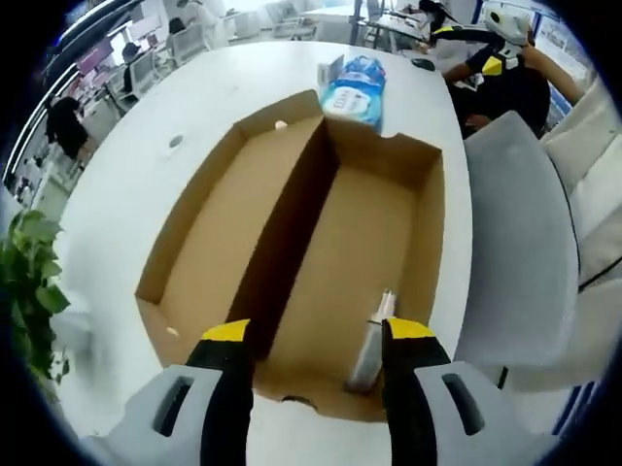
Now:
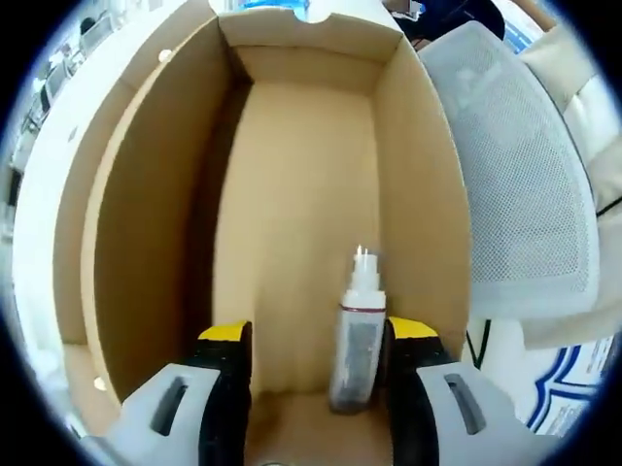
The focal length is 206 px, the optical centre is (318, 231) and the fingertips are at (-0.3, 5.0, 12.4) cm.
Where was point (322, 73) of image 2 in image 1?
[386, 169]
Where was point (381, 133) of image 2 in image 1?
[415, 220]
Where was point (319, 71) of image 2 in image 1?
[384, 167]
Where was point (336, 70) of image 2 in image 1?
[395, 169]
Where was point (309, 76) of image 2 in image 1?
[378, 169]
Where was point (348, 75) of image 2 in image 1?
[403, 174]
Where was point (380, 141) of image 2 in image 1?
[414, 225]
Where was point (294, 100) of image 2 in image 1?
[366, 185]
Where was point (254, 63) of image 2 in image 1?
[343, 151]
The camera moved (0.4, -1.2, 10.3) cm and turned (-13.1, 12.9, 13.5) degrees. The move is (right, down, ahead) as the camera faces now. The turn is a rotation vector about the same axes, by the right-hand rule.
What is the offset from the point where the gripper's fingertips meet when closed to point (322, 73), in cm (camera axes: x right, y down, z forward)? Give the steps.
Match in image 1: (386, 169)
Lens distortion: too large to triangulate
Depth by eye ≈ 15.4 cm
Right of the camera ≈ 0.3 cm
Down from the camera ≈ -15.1 cm
Offset = (right, down, depth) - fingertips = (0.3, -15.1, 15.4) - (-0.3, 5.0, 12.4) = (0.6, -20.1, 3.0) cm
Between the fingers? no
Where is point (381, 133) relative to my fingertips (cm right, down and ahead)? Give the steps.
Match in image 1: (415, 220)
Lens distortion: too large to triangulate
Depth by eye ≈ 15.9 cm
Right of the camera ≈ 5.5 cm
Down from the camera ≈ -8.5 cm
Offset = (right, down, depth) - fingertips = (5.5, -8.5, 15.9) - (-0.3, 5.0, 12.4) = (5.8, -13.5, 3.5) cm
Between the fingers? no
